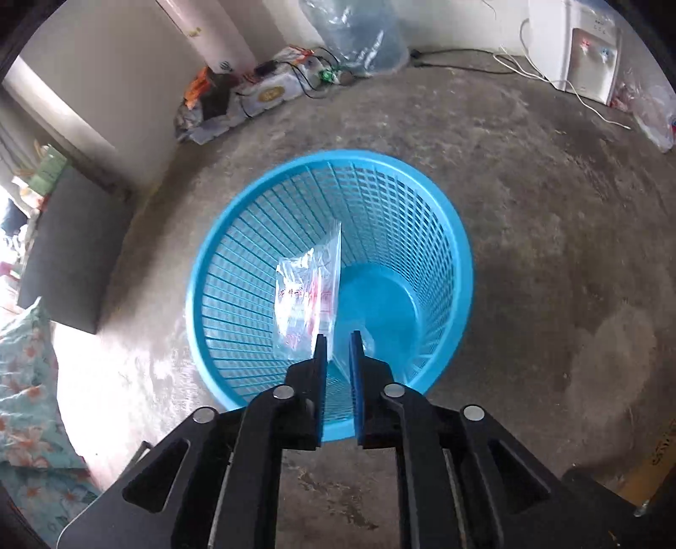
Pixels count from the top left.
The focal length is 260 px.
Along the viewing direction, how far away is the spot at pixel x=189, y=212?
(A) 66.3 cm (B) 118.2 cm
(A) 66.3 cm
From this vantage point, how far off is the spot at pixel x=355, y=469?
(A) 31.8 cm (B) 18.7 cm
(A) 31.8 cm
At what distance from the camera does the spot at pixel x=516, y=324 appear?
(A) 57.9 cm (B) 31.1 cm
(B) 31.1 cm
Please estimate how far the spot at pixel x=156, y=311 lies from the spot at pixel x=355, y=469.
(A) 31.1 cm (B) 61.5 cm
(B) 61.5 cm
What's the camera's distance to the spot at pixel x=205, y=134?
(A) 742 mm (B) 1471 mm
(A) 742 mm
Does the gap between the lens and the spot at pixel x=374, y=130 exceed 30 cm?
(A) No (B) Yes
(B) Yes
